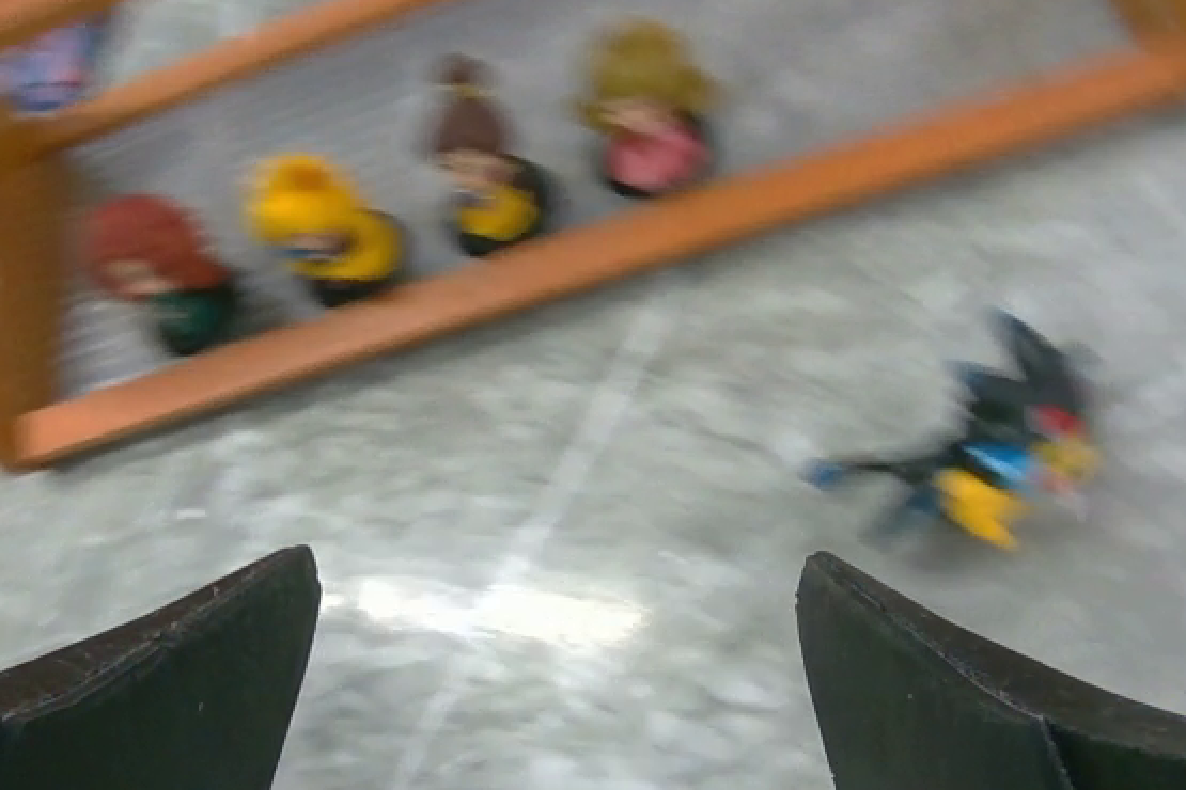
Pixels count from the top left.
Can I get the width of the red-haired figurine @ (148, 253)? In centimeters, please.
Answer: approximately 3.8 cm
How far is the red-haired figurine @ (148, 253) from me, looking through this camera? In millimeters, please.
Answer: approximately 305 mm
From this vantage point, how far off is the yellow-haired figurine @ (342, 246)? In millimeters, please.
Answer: approximately 312 mm
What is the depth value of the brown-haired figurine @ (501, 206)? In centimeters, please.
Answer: approximately 31.5 cm
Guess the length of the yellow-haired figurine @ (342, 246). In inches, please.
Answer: approximately 2.5 in
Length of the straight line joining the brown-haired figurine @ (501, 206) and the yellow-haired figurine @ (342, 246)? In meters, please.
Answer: approximately 0.061 m
